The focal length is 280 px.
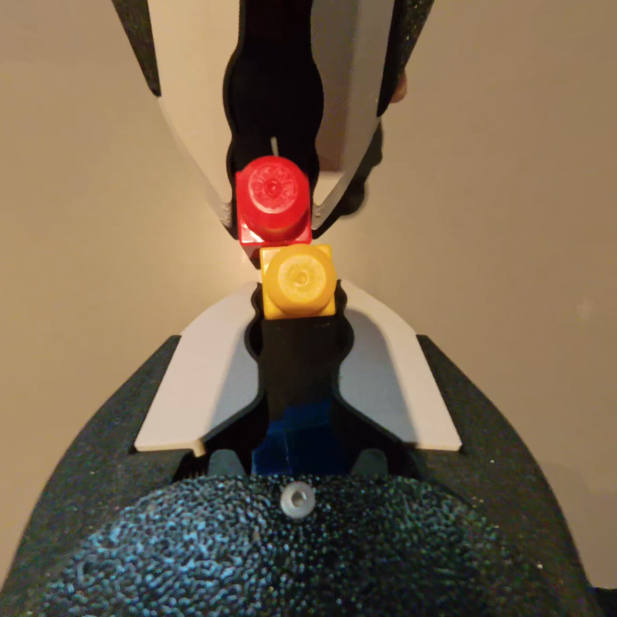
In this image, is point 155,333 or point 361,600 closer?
point 361,600

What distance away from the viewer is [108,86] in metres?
0.15

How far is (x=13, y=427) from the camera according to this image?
0.15 metres

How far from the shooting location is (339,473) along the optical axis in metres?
0.13

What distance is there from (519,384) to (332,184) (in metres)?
0.16

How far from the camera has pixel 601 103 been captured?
0.570 feet

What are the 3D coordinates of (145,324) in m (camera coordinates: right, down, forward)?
(-0.092, 0.009, 0.155)

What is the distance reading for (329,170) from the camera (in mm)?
119

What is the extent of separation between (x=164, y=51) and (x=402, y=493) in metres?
0.14

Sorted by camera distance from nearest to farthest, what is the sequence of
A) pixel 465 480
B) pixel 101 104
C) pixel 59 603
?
pixel 59 603 < pixel 465 480 < pixel 101 104

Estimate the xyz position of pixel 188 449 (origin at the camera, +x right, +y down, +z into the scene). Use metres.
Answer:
(-0.027, 0.031, 0.061)

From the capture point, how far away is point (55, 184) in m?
0.15

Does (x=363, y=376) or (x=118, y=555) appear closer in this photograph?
(x=118, y=555)

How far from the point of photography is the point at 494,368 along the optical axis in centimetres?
17.3

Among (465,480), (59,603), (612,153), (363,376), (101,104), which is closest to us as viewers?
(59,603)

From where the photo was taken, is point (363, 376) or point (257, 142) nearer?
point (363, 376)

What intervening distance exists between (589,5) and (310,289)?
24.6cm

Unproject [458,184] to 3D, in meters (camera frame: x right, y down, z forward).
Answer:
(0.088, -0.073, 0.168)

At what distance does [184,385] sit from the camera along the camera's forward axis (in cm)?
7.5

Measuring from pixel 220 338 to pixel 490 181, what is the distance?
0.585 feet

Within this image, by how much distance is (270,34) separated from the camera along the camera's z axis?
153 mm

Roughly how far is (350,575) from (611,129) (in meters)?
0.27

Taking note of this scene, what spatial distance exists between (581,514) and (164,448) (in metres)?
0.26
